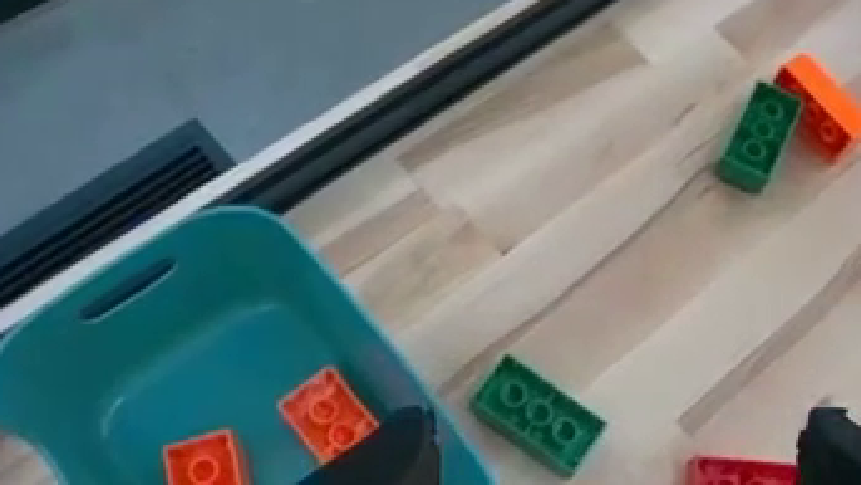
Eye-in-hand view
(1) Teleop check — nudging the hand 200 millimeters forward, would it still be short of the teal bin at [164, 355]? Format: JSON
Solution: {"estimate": true}
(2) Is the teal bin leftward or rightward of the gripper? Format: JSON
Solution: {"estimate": "left"}
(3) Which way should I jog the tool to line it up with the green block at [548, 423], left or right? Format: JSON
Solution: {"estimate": "left"}
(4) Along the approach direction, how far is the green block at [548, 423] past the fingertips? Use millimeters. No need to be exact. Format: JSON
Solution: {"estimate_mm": 272}
